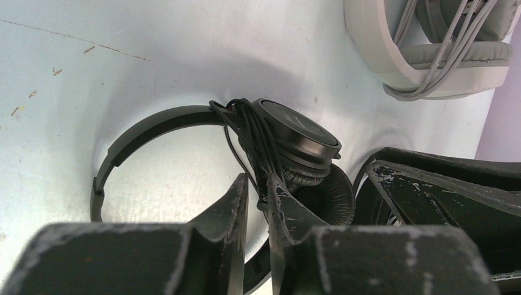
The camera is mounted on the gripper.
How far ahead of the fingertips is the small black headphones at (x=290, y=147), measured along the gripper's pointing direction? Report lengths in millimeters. 21 millimeters
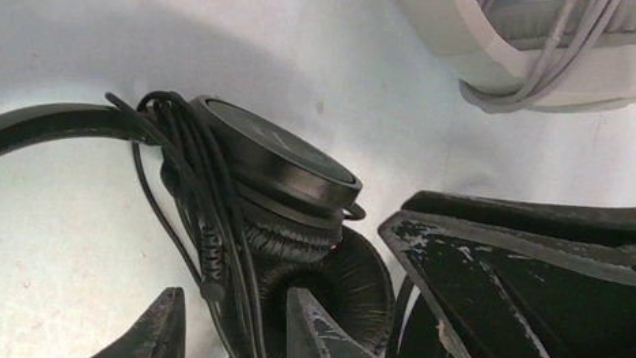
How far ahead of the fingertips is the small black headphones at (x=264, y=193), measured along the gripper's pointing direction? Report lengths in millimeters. 49 millimeters
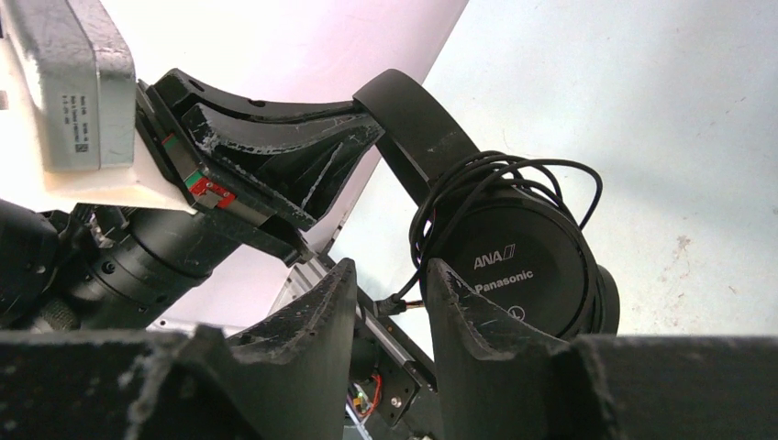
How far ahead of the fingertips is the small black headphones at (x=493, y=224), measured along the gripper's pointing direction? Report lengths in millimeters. 14 millimeters
